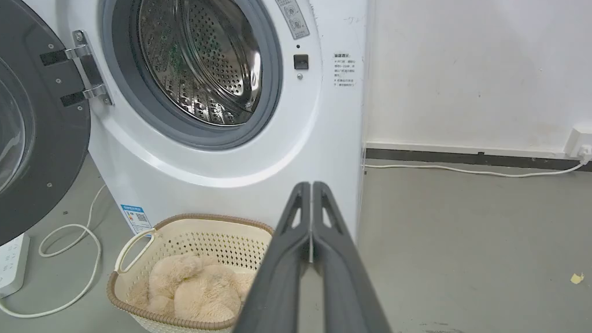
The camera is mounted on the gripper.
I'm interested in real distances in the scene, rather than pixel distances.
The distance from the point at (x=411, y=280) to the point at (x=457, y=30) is 692 mm.
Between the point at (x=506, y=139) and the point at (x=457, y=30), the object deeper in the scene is the point at (x=506, y=139).
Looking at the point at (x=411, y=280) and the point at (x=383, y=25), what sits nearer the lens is the point at (x=411, y=280).
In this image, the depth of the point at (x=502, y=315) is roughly 546 mm.
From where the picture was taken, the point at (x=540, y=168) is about 922 mm away.
